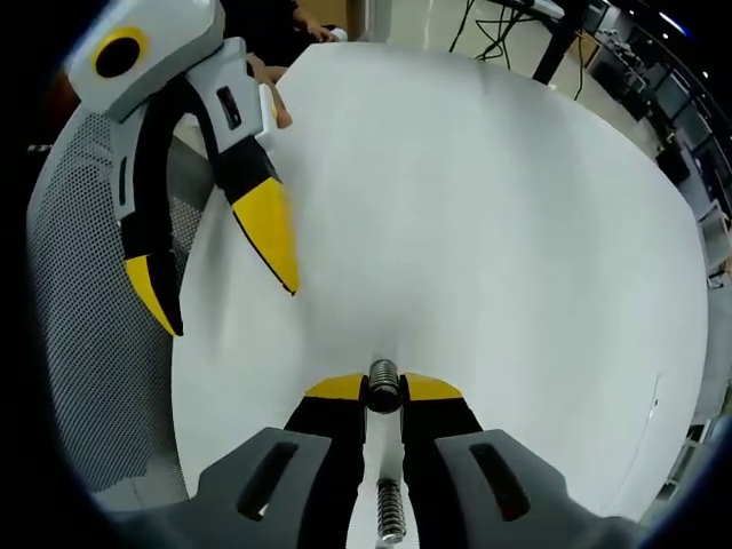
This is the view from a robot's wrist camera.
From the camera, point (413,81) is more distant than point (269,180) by 13 centimetres.
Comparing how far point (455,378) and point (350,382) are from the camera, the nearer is point (350,382).
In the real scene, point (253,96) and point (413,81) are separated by 22 centimetres, point to point.
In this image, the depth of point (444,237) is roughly 16 centimetres.
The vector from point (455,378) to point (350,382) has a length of 8 centimetres.
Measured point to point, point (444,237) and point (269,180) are 12 centimetres apart.
